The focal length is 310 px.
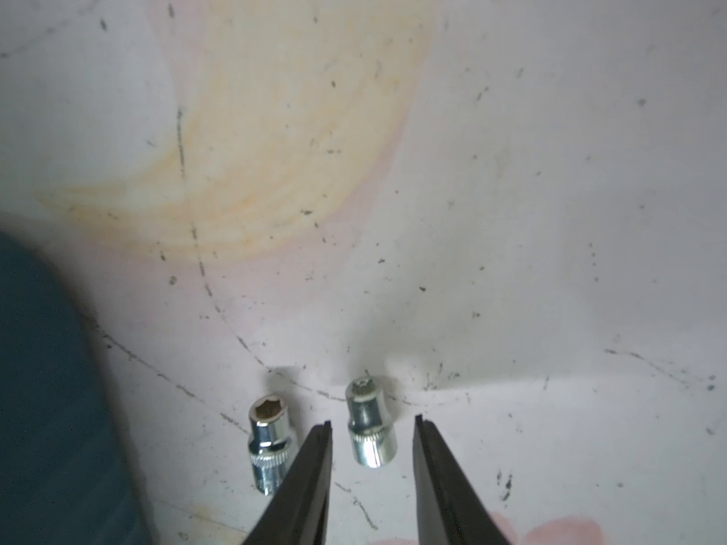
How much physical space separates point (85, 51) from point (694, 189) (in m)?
0.17

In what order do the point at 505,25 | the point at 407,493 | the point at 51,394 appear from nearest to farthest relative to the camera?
the point at 505,25
the point at 51,394
the point at 407,493

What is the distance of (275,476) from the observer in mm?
109

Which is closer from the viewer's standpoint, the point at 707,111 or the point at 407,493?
the point at 707,111

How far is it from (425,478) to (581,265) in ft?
0.24

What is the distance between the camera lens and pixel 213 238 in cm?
10.0

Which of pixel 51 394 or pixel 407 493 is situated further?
pixel 407 493

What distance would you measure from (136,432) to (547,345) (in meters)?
0.16

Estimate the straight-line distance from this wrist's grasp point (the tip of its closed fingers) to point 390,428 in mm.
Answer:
11

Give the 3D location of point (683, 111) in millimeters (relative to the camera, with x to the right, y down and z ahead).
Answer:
(84, -39, 77)

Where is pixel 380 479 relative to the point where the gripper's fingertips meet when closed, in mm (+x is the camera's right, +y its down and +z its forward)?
(5, 29, 29)

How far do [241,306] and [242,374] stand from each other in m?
0.03

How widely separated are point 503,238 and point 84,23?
5.17 inches

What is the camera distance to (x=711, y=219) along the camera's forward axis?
0.08 m

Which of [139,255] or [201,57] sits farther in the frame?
[139,255]

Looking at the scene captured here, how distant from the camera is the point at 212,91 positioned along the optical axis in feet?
0.28

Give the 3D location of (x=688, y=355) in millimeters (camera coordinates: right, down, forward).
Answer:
(105, 25, 98)

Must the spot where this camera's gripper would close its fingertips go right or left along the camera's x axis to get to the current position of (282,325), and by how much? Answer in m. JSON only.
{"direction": "left", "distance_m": 0.031}

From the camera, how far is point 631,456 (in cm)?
11.1

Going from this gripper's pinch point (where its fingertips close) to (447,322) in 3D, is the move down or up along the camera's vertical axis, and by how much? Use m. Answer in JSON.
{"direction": "up", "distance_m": 0.034}

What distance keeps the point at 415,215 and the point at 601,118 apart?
0.05 metres

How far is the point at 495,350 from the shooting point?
10.3 cm

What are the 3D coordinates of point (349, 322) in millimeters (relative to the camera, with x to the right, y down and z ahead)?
(-5, 16, 105)

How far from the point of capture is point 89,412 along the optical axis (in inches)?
4.31

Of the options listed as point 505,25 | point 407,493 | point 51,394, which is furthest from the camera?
point 407,493

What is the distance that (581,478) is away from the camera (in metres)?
0.12

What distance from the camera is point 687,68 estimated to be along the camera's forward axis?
75 mm
